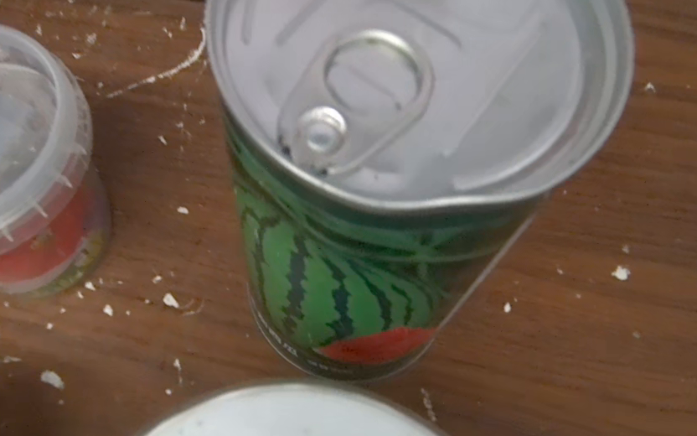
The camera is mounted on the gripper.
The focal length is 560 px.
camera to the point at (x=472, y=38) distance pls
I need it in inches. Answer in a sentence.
The point at (x=472, y=38) is at a depth of 4.2 inches.
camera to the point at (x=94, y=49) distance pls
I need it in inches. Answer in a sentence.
The point at (x=94, y=49) is at a depth of 9.7 inches.
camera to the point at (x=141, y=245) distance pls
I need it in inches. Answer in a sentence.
The point at (x=141, y=245) is at a depth of 8.2 inches.
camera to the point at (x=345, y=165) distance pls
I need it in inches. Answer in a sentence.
The point at (x=345, y=165) is at a depth of 3.7 inches.
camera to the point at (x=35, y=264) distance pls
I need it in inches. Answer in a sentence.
The point at (x=35, y=264) is at a depth of 6.6 inches.
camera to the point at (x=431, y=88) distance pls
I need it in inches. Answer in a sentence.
The point at (x=431, y=88) is at a depth of 4.0 inches.
